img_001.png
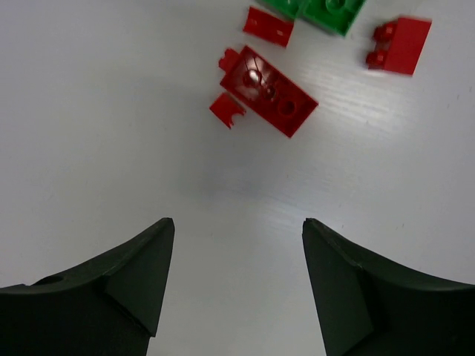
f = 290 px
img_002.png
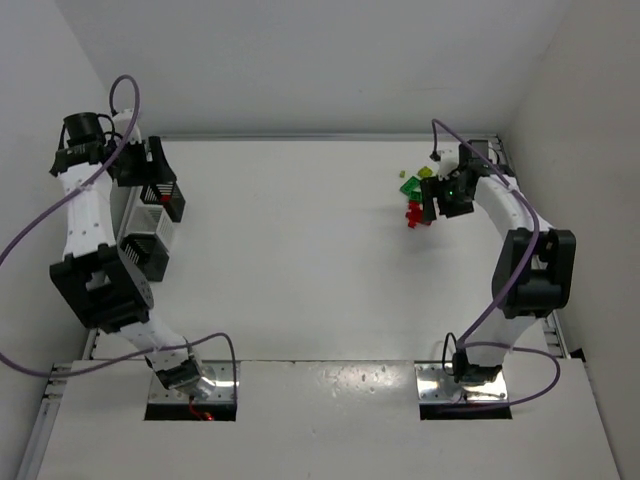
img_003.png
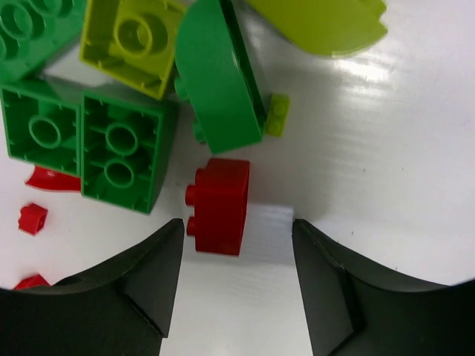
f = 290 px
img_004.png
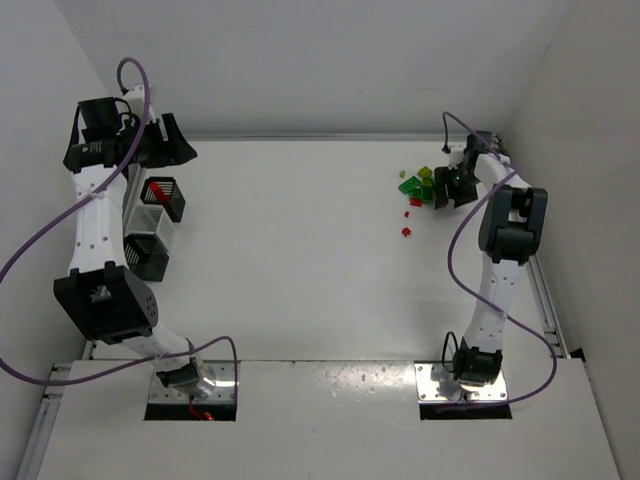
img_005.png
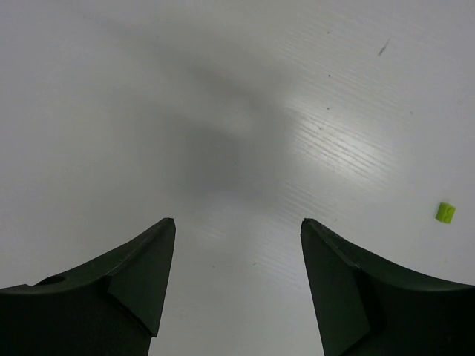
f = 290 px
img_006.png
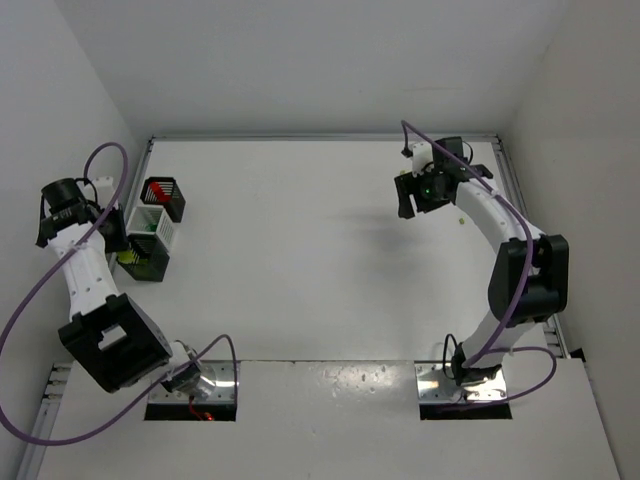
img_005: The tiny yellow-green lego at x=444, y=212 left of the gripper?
No
